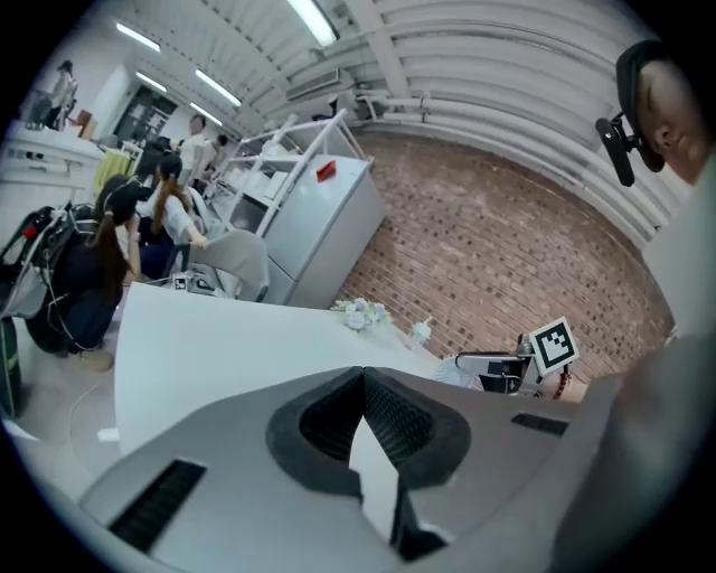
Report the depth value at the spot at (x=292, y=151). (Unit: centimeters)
134.7 centimeters
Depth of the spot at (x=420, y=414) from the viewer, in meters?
0.060 meters
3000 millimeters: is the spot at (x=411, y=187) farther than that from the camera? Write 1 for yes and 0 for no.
0
